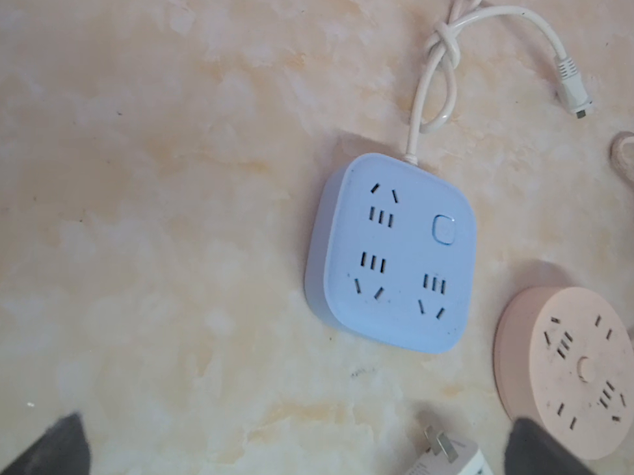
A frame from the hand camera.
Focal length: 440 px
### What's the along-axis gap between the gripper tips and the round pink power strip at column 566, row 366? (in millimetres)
It's 139 mm.

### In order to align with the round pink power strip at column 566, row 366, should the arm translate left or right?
From what I can see, right.

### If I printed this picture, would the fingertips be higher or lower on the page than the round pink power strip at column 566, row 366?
In the picture, the fingertips appear lower than the round pink power strip at column 566, row 366.

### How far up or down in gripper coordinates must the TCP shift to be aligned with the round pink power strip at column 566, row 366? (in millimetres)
Move 129 mm down.

